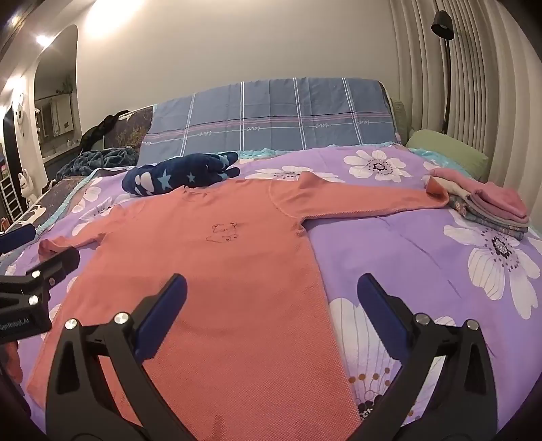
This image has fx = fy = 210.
Q: How far into the scene is the point at (158, 91), counting from the camera?
A: 112.1cm
Q: Next, the distance between the point at (158, 91) and the point at (367, 226).
A: 154.1cm
Q: What's the distance to the point at (240, 52) from the camera position?
A: 105.4cm
Q: Distance of the point at (389, 197) from the lens?
A: 33.6cm
Q: Please tell me whether the point at (194, 163) or the point at (419, 202) is farther from the camera.
A: the point at (194, 163)
Q: Please tell me the depth of the point at (322, 305) as seen from the camera.
A: 18.7cm
